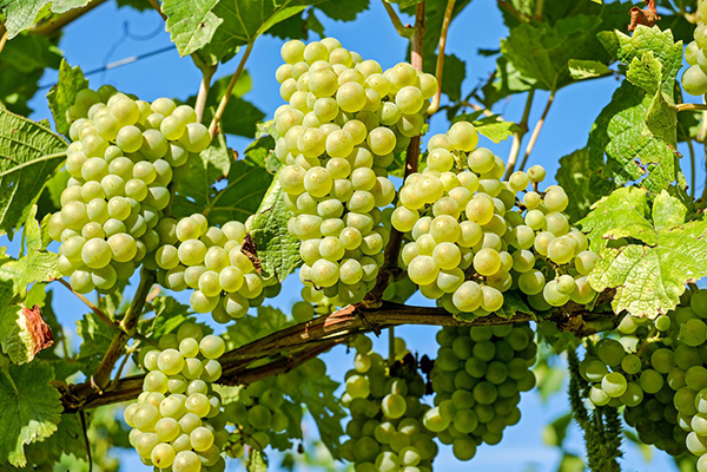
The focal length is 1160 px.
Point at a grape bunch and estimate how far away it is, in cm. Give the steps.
Location: (343, 156)
Edge pixels: (336, 295), (348, 52)
Size in pixels = sqrt((348 - 336)**2 + (295 - 52)**2) = 243 px
Physical size ~ 17.3 cm
Depth = focal length * physical size / size in pixels = 1160 * 17.3 / 243 = 82.6 cm
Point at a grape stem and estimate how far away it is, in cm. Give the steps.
Location: (325, 340)
Edge pixels: (66, 392), (608, 293)
Size in pixels = sqrt((608 - 66)**2 + (392 - 293)**2) = 551 px
Physical size ~ 42.9 cm
Depth = focal length * physical size / size in pixels = 1160 * 42.9 / 551 = 90.3 cm
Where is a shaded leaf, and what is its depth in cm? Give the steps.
Location: (275, 234)
Edge pixels: (272, 181), (281, 280)
Size in pixels = sqrt((281 - 272)**2 + (280 - 181)**2) = 99 px
Physical size ~ 7.4 cm
Depth = focal length * physical size / size in pixels = 1160 * 7.4 / 99 = 86.7 cm
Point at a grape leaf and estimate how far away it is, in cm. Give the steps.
Location: (640, 112)
Edge pixels: (633, 181), (646, 27)
Size in pixels = sqrt((646 - 633)**2 + (181 - 27)**2) = 155 px
Physical size ~ 11.6 cm
Depth = focal length * physical size / size in pixels = 1160 * 11.6 / 155 = 86.8 cm
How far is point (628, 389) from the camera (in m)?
0.869
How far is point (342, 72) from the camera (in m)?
0.850
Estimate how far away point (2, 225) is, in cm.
99.8
